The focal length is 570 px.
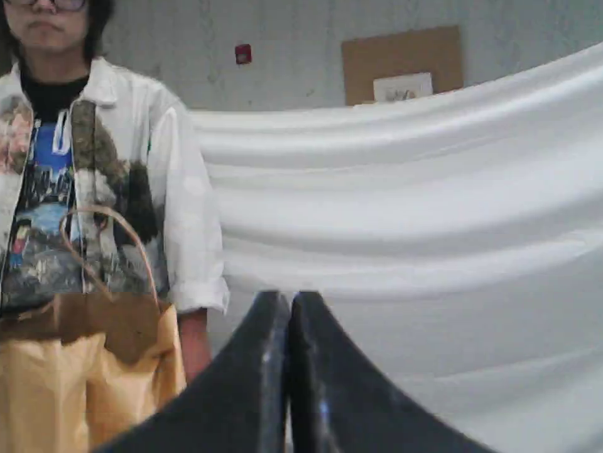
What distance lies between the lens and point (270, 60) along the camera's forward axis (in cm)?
368.2

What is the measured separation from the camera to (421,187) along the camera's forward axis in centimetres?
101.8

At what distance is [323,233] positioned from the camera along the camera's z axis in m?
1.046

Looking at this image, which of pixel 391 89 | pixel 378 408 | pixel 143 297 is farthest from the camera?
pixel 391 89

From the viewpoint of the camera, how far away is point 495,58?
326.1 centimetres

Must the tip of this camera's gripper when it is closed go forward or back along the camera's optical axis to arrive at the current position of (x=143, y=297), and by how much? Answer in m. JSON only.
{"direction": "forward", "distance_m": 0.351}

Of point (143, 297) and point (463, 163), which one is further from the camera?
point (463, 163)

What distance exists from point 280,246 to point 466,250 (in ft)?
1.089

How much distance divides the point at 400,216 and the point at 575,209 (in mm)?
281

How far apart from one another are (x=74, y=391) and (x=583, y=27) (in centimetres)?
339.5

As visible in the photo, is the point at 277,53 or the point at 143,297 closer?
the point at 143,297

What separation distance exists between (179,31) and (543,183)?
338.3 centimetres

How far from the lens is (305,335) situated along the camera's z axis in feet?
0.321

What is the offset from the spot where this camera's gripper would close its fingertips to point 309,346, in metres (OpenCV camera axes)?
(0.004, -0.003, -0.028)

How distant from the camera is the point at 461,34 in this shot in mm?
3322

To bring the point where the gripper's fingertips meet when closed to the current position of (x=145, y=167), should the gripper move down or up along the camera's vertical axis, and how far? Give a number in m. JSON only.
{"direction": "up", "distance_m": 0.111}

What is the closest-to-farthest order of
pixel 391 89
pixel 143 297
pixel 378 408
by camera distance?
pixel 378 408 < pixel 143 297 < pixel 391 89

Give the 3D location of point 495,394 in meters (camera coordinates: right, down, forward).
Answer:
(0.340, 0.293, 1.037)

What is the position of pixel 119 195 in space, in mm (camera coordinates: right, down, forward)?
(-261, -44, 811)

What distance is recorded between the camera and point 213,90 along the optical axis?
12.443ft

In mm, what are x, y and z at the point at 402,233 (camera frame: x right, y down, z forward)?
(178, 11, 1015)

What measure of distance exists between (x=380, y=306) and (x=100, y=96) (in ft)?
1.934

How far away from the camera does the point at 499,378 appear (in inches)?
40.65

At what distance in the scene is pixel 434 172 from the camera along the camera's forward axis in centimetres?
101.1

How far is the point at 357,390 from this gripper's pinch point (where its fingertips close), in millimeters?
45

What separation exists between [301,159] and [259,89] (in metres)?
2.780
